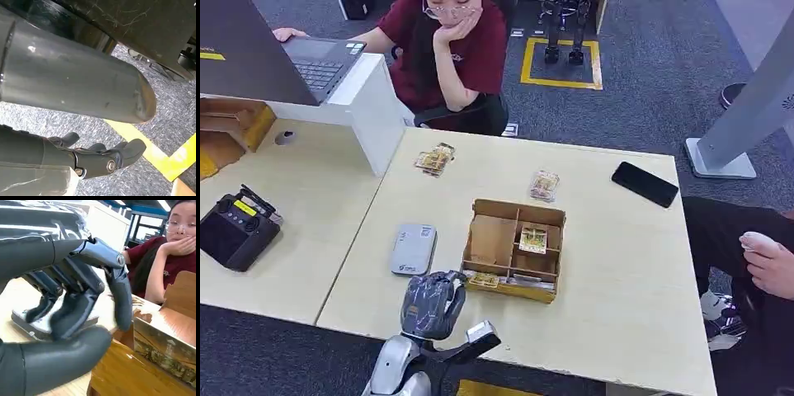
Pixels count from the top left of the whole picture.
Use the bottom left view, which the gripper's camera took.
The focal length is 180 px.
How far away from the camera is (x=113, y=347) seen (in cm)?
14.4

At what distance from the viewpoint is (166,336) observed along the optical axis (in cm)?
9.8

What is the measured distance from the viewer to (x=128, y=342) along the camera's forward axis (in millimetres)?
161

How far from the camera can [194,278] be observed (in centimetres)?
22.5

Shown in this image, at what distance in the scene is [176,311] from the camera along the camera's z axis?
0.244 meters

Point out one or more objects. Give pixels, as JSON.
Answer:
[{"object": "card", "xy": [175, 356]}]

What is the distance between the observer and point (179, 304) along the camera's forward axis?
0.789ft

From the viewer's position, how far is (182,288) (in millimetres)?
235

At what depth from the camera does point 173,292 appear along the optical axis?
0.243m
